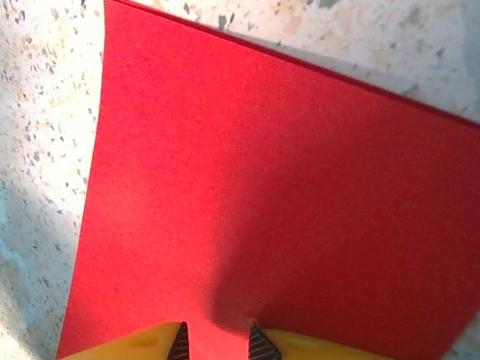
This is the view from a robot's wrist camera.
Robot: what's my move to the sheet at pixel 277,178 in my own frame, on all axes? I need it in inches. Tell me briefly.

The sheet at pixel 277,178 is 0.4 inches right, 1.7 inches up and 0.0 inches forward.

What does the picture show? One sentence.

A yellow gripper with dark ridged tips is positioned over a flat red sheet, which looks like paper or felt, lying on a pale speckled surface.

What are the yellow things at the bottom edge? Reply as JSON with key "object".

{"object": "gripper fingers"}

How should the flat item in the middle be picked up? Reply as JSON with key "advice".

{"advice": "Pinch it gently by an edge or corner and lift slowly to avoid creasing it."}

